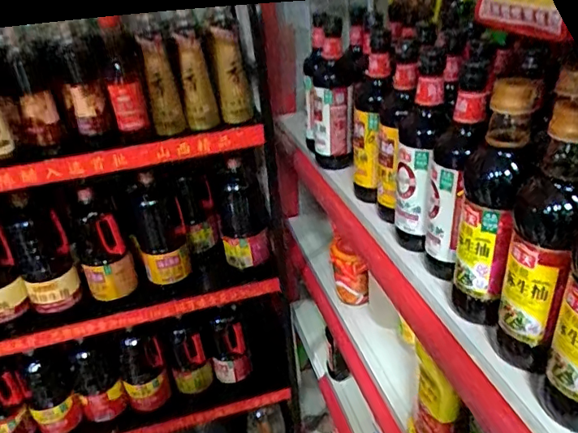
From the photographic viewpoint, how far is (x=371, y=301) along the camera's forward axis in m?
1.037

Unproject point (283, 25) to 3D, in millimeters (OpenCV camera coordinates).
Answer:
(-12, -433, 1139)

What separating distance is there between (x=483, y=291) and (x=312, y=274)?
767 millimetres

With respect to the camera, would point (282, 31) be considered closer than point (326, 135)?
No

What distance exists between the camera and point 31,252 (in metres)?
1.128

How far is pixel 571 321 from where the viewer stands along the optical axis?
0.418 m

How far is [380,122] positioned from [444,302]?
0.898ft

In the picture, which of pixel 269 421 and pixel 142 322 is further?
pixel 269 421

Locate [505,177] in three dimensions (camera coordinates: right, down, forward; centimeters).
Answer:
(21.6, -3.8, 50.2)

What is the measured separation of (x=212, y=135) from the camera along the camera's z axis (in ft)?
3.324

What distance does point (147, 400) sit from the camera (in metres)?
1.373

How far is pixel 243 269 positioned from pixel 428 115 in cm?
71.8

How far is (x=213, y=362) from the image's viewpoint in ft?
4.344

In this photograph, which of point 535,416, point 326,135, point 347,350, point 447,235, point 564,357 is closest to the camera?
point 564,357

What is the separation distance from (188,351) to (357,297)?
1.678 ft

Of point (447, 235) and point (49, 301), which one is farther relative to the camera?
point (49, 301)

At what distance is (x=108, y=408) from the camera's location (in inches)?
53.12

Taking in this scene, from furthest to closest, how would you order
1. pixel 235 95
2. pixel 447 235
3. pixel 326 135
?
pixel 235 95, pixel 326 135, pixel 447 235

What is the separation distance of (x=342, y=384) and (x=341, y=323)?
0.177 meters

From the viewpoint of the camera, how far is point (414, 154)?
640mm

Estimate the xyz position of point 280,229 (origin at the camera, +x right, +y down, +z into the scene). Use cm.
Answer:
(-2.2, 3.3, 132.2)

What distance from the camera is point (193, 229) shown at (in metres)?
1.249

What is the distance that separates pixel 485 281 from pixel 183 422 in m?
1.076
